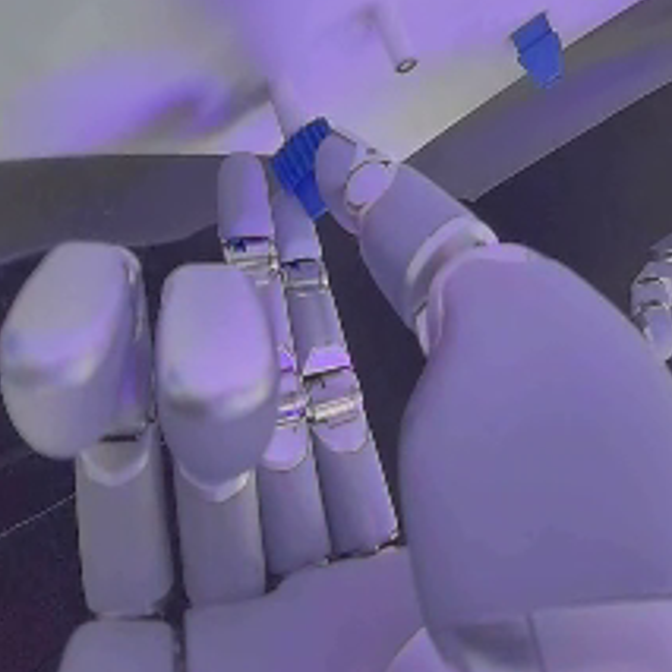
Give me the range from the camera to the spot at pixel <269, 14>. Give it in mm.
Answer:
That's 104 mm.
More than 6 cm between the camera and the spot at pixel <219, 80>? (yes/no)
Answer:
yes
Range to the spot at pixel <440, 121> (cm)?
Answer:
I'd say 24.6 cm.
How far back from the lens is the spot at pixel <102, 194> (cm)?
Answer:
Its depth is about 14.9 cm.
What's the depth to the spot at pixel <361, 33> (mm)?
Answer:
Around 129 mm.
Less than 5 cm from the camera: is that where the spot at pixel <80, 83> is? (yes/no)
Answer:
no
